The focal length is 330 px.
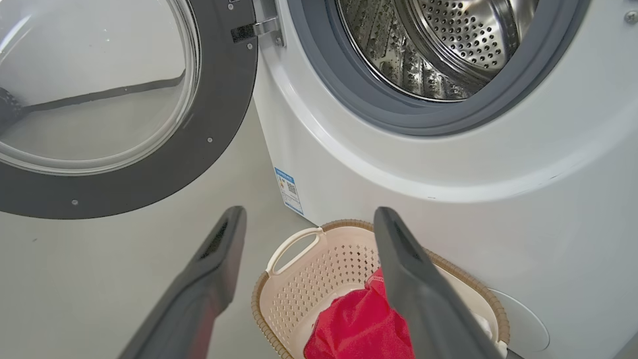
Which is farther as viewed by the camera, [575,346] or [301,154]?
[301,154]

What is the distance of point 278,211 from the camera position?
0.798 meters

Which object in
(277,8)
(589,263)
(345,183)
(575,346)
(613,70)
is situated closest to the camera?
(613,70)

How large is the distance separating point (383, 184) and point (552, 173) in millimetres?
208

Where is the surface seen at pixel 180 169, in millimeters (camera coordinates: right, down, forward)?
(-219, -15, 502)

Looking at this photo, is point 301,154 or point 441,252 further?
point 301,154

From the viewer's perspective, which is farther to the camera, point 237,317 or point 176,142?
point 237,317

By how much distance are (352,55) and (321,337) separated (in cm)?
39.9

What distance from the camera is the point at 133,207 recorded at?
1.627ft

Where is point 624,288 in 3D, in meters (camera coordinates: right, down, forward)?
(0.273, 0.098, 0.298)

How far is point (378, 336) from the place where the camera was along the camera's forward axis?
38.6 cm

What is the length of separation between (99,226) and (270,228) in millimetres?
477

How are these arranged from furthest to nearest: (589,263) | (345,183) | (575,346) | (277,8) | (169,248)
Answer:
1. (169,248)
2. (345,183)
3. (277,8)
4. (575,346)
5. (589,263)

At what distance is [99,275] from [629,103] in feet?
2.928

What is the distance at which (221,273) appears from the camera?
78 millimetres

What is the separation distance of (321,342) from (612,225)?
13.01 inches

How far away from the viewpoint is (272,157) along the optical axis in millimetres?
693

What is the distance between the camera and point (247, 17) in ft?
1.440

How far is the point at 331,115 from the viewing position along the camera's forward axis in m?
0.496

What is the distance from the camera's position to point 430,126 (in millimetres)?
382

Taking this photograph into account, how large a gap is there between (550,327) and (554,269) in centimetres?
8.9

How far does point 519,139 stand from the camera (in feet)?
1.037

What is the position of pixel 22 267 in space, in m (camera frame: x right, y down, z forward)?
(-0.731, 0.218, 0.745)
